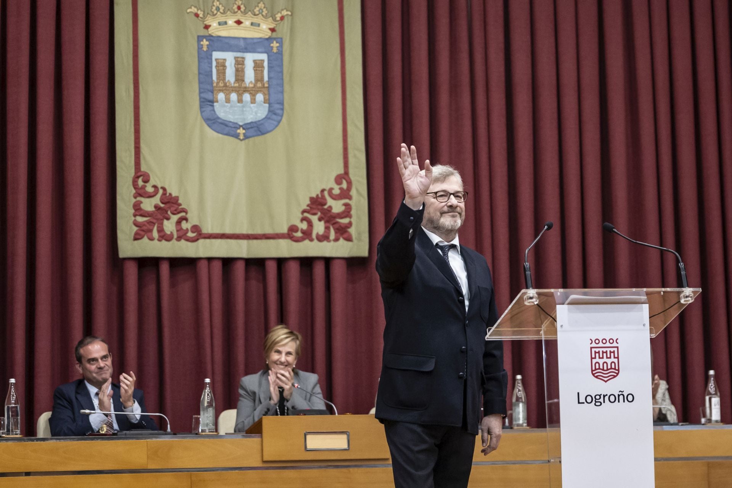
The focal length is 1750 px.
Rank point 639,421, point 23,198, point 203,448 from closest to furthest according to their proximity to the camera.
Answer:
point 639,421, point 203,448, point 23,198

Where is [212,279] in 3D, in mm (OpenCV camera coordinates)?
(-904, 210, 10351)

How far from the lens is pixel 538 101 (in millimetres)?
11184

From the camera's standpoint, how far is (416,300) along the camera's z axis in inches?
218

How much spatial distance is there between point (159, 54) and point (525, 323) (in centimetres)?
556

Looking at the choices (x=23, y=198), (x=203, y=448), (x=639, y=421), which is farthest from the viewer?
(x=23, y=198)

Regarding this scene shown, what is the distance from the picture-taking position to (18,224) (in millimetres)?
9884

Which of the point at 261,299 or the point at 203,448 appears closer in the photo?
the point at 203,448

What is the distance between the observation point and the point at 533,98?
11301 mm

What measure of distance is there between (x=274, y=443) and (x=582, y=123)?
4.64 metres

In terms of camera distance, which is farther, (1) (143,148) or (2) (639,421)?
(1) (143,148)

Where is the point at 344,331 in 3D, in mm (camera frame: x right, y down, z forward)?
(-132, 528, 10530)

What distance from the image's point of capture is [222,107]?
1061cm

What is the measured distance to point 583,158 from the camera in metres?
11.2

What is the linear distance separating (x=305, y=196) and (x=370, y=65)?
93 centimetres

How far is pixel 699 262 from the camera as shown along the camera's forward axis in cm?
1123

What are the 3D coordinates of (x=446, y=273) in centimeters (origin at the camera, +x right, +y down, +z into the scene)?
(26, 10, 566)

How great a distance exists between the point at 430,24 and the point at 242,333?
7.93 ft

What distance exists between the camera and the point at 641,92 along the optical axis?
1133 centimetres

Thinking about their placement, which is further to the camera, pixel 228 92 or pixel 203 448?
pixel 228 92

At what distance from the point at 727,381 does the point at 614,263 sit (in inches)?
40.1

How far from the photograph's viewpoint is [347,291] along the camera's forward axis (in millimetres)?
10764

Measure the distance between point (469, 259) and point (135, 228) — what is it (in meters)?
4.59
